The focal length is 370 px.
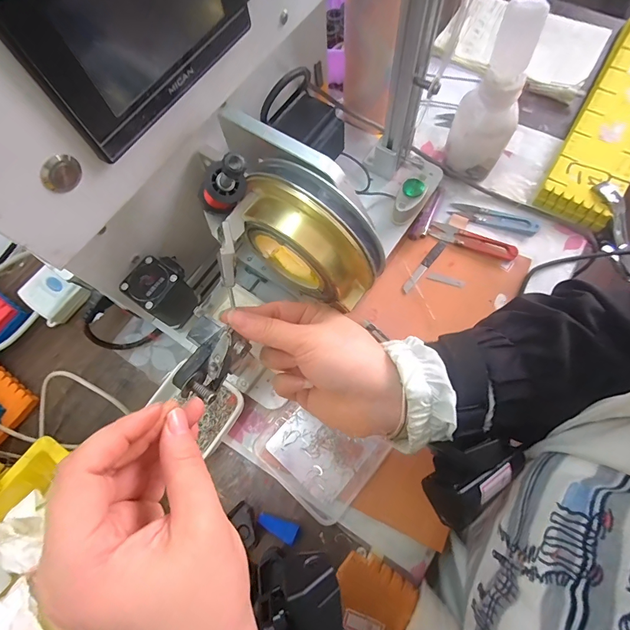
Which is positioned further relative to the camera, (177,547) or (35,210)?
(35,210)

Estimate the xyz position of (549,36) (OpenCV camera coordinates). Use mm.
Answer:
(328, -390, 513)

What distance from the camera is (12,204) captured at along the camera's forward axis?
193mm

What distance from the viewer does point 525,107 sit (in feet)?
1.616

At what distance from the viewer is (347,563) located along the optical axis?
328 mm

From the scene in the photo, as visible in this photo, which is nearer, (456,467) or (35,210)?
(35,210)

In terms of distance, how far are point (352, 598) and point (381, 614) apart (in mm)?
27

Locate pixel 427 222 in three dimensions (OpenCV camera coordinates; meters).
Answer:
(0.130, -0.107, 0.425)

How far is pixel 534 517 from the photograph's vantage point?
8.58 inches

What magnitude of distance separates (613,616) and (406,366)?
0.149 meters

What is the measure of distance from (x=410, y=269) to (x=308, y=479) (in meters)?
0.252

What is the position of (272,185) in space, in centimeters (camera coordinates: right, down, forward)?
(-2.7, -8.3, 23.4)

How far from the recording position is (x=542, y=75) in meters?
0.500

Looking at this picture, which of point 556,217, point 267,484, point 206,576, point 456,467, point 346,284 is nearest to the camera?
point 206,576

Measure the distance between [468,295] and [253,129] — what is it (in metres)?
0.291

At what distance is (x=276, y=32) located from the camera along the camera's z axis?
28.1cm

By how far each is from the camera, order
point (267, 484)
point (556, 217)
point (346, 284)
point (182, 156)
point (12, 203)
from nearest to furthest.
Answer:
1. point (12, 203)
2. point (346, 284)
3. point (182, 156)
4. point (267, 484)
5. point (556, 217)

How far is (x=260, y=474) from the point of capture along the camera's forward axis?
0.368 metres

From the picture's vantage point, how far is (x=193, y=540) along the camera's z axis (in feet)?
0.536

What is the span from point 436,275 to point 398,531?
267 millimetres

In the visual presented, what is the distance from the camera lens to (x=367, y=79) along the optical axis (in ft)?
1.322

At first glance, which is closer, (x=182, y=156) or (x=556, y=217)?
(x=182, y=156)

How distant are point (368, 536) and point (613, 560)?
0.703 ft
